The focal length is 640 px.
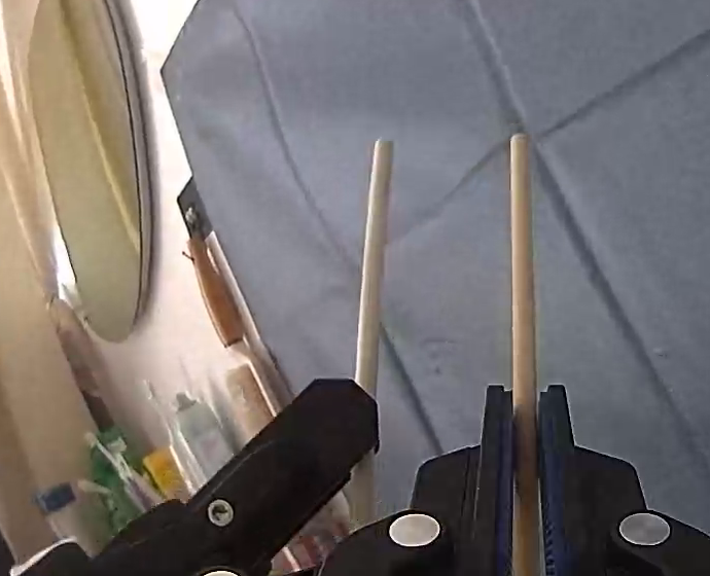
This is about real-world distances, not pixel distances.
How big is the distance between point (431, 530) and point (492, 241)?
0.301 meters

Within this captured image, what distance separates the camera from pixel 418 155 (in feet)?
1.294

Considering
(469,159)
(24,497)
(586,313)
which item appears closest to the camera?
(586,313)

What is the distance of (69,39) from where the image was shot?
2.741ft

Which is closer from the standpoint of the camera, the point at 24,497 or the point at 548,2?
the point at 548,2

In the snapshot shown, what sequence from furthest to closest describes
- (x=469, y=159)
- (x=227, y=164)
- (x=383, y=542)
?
(x=227, y=164) → (x=469, y=159) → (x=383, y=542)

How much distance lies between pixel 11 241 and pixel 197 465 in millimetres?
712

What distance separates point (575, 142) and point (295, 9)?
10.15 inches

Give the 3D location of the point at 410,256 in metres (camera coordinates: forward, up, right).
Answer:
(0.427, 0.021, 0.037)

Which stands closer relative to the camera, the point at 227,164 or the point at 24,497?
the point at 227,164

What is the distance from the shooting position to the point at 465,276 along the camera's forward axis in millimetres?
393

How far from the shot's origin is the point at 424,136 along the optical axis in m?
0.386

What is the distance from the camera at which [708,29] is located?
234mm

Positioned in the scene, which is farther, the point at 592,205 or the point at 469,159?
the point at 469,159

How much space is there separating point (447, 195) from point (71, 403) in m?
0.957

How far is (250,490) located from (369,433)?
1.12 inches

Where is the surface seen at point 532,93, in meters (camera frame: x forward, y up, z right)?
(0.318, 0.105, 0.093)

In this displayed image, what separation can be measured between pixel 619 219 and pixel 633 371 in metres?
0.086

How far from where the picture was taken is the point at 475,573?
7.6cm

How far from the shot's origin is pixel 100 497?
99.2cm

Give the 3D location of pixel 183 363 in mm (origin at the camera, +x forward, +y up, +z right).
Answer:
(798, -97, -225)

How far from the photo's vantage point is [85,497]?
0.962 metres

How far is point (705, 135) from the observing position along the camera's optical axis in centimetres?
25.1
